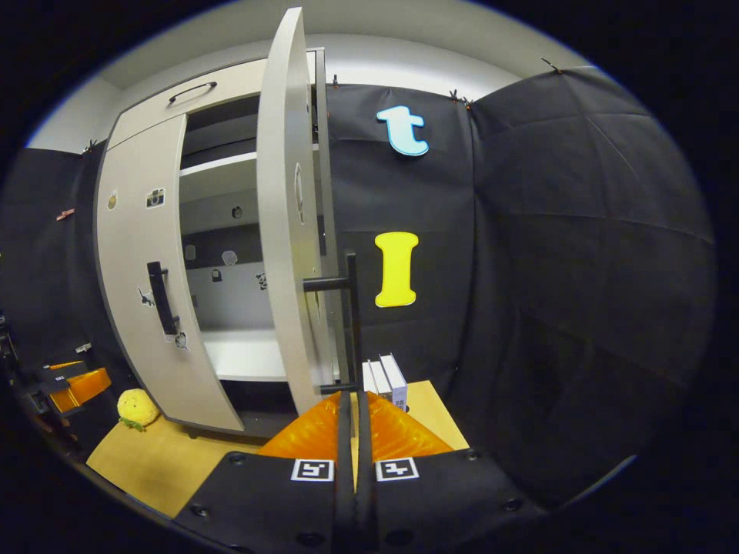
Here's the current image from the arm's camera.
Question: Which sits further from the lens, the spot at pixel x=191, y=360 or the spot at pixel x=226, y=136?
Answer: spot at pixel x=226, y=136

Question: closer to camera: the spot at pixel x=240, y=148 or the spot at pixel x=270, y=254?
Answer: spot at pixel x=270, y=254

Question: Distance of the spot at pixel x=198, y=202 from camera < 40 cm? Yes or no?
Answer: No

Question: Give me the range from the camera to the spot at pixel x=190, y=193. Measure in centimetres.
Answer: 48.9

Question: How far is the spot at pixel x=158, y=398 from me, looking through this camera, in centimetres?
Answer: 37.7

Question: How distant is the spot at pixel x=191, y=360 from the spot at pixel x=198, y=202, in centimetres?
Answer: 51.6

